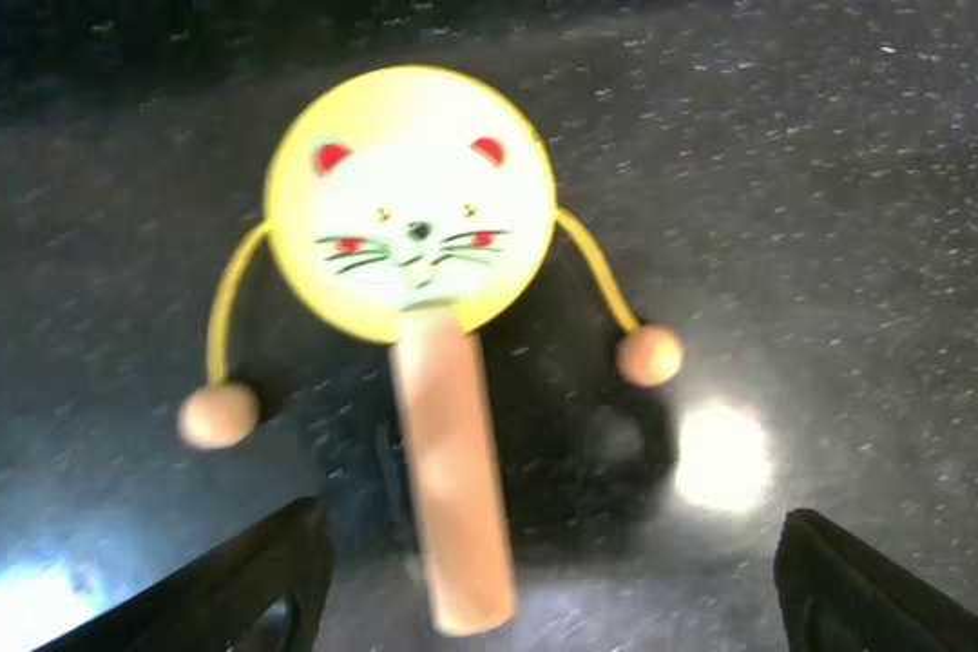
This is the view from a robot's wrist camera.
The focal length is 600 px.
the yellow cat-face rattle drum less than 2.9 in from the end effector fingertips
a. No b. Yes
b
